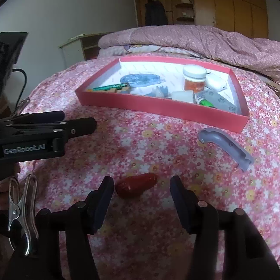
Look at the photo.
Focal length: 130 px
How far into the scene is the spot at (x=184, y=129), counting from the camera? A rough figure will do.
167 mm
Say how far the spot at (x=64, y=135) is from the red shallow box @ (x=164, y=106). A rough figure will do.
128 mm
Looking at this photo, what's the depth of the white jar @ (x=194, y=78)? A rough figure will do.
185 mm
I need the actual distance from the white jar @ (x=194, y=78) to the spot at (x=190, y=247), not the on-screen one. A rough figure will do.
226 mm
